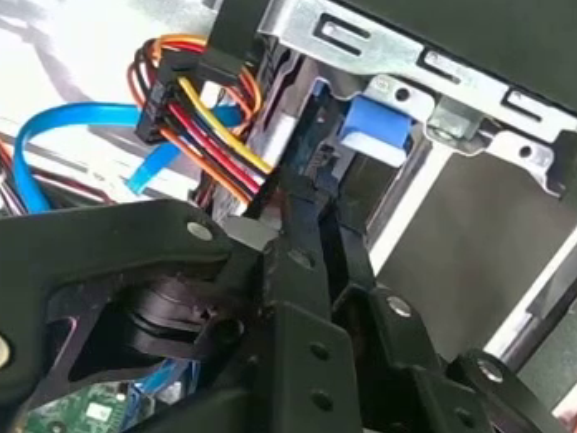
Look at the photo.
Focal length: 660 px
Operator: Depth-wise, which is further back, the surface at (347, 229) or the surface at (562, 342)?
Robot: The surface at (562, 342)
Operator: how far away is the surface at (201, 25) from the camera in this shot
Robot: 12.0 inches
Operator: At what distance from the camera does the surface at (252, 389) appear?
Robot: 3.3 inches
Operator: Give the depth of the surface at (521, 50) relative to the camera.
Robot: 5.6 inches
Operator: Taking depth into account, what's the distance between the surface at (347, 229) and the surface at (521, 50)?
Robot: 2.1 inches
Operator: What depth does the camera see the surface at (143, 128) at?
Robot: 6.7 inches
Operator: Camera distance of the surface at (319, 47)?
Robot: 5.7 inches
